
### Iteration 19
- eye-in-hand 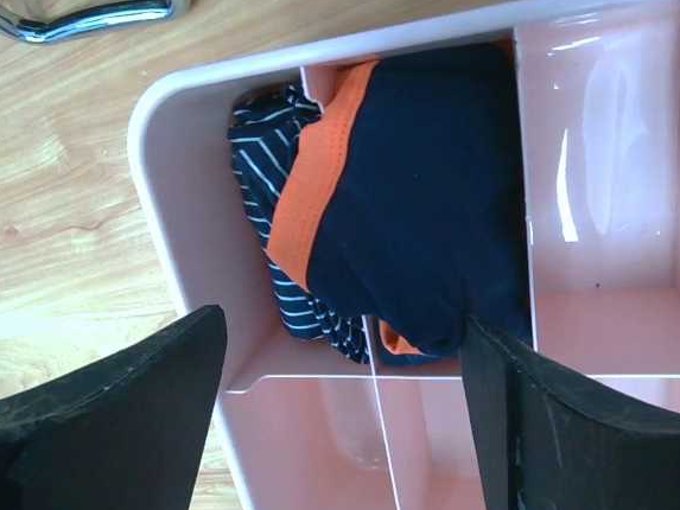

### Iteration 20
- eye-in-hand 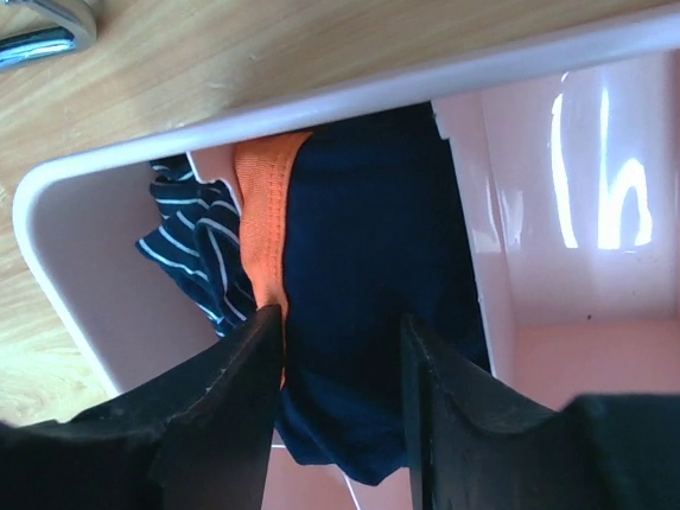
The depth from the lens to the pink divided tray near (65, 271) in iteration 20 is 15.5 centimetres.
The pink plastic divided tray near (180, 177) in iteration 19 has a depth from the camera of 18.5 centimetres.
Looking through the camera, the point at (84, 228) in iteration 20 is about 15.7 centimetres away.
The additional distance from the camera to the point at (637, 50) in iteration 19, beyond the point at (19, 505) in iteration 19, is 12.4 centimetres.
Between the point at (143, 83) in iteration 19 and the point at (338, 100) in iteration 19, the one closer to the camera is the point at (338, 100) in iteration 19.
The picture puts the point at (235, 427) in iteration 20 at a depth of 9.0 centimetres.
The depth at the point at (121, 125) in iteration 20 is 22.0 centimetres.
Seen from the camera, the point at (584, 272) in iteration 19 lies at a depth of 22.2 centimetres.
